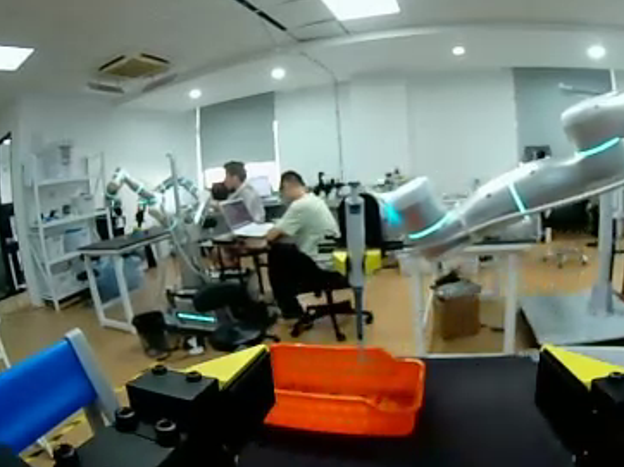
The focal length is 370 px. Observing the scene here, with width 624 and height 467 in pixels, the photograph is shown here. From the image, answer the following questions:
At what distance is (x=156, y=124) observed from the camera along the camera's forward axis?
5.65 meters

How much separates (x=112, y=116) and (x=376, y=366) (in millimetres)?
5605

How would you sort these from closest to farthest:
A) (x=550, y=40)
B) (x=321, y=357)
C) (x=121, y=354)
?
1. (x=321, y=357)
2. (x=121, y=354)
3. (x=550, y=40)

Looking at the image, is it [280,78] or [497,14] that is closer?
[497,14]

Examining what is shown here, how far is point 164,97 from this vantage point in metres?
5.09

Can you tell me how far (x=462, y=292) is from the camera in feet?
7.24

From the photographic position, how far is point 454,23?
3.12 m

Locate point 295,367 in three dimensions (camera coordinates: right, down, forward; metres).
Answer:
(-0.041, 0.259, 0.679)

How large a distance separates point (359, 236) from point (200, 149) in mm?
6460

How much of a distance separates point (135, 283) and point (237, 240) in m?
2.43

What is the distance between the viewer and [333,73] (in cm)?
482.9

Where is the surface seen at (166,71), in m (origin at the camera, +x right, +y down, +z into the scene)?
(-1.956, -1.964, 4.074)

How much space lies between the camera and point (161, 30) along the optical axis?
2.84m

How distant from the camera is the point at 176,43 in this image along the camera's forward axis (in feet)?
10.76

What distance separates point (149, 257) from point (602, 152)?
571.1 centimetres

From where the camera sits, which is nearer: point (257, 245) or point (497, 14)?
point (257, 245)

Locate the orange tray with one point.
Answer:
(342, 393)

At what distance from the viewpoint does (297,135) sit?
5689 millimetres
